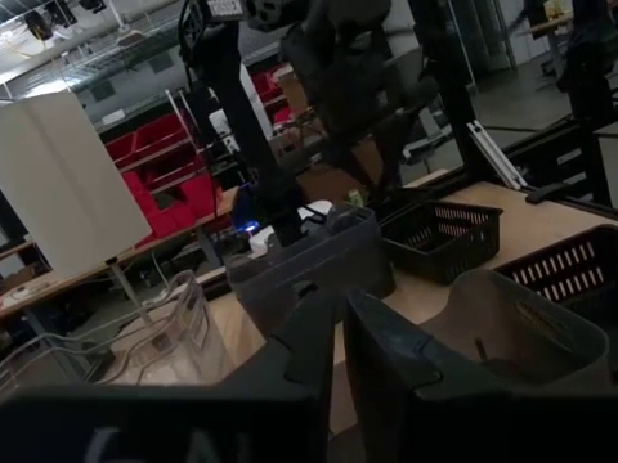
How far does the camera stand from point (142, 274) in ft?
10.411

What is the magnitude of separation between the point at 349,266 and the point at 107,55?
4.954m

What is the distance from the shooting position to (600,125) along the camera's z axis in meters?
0.795

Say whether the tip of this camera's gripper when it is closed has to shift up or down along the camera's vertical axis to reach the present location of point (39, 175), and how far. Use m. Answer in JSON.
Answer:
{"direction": "up", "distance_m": 0.103}

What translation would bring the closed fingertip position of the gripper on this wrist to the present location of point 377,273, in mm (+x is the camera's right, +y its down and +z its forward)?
(71, 29, 380)

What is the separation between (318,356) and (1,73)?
5.270 m

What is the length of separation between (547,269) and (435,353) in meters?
0.367

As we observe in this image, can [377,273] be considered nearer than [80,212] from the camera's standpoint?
Yes

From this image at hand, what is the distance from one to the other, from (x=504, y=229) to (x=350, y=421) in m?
0.357

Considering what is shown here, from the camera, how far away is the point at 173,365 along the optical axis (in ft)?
1.916

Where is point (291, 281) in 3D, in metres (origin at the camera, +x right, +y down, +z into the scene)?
(-0.019, 0.054, 0.456)

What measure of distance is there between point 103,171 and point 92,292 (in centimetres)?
360.7

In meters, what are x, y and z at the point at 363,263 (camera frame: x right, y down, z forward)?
(0.062, 0.036, 0.475)

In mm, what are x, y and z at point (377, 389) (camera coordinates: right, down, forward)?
(12, 29, 75)

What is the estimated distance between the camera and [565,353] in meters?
0.292

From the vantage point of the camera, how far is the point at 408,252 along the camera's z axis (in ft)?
1.747

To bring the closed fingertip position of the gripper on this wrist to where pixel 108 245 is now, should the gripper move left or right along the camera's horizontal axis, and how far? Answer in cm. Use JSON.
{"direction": "left", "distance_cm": 32.2}

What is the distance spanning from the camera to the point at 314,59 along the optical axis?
1.365ft

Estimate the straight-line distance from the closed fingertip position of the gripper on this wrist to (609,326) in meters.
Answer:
0.339

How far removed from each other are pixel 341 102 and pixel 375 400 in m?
0.375

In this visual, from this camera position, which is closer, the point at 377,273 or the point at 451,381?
the point at 451,381

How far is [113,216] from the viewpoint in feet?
2.168

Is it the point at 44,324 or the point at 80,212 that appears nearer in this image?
the point at 80,212

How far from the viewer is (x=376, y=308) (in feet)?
0.290

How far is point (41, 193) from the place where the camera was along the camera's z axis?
0.613 metres

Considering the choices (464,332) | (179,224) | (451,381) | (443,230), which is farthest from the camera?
(179,224)

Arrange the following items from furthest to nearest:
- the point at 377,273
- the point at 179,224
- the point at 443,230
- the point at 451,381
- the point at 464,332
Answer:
the point at 179,224 > the point at 443,230 > the point at 377,273 > the point at 464,332 > the point at 451,381
